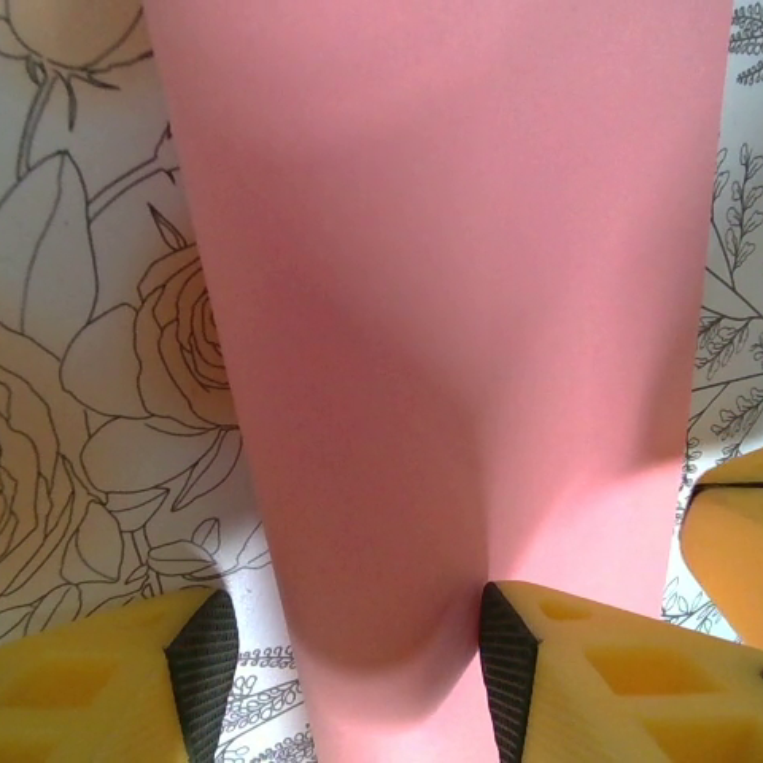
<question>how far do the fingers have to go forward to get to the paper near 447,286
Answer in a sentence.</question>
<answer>In the pointing direction, the distance still to close between the jaws and the paper near 447,286 is 0.5 inches.</answer>
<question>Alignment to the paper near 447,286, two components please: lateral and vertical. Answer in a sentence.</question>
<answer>For a straight-on approach to the paper near 447,286, shift the end effector 0.5 inches right and 1.8 inches up.</answer>
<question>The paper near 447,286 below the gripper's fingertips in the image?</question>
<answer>No.</answer>
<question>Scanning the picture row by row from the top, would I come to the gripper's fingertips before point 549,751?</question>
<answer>Yes.</answer>
